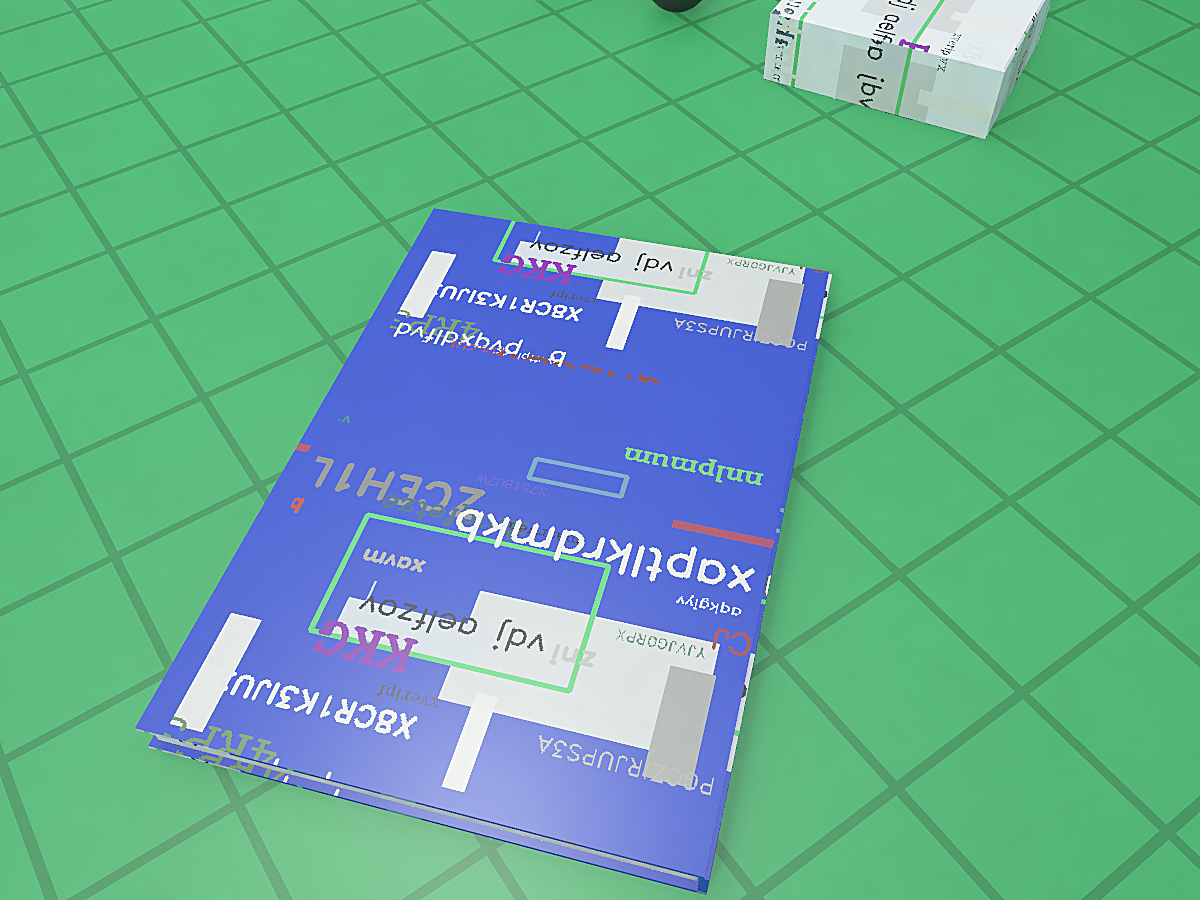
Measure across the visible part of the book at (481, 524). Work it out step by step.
Real size ≈ 12.8 cm
Edge pixels: (276, 483), (769, 583)
Size in pixels = √((769 − 276)² + (583 − 483)²) = 503 px
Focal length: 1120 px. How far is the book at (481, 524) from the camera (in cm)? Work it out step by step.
Depth = focal length × real size / size in pixels = 1120 × 12.8 / 503 = 28.5 cm
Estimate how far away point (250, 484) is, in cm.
30.2
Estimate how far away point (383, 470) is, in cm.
29.1
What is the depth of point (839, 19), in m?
0.398
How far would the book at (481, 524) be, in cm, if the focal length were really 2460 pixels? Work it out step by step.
Depth = focal length × real size / size in pixels = 2460 × 12.8 / 503 = 62.6 cm
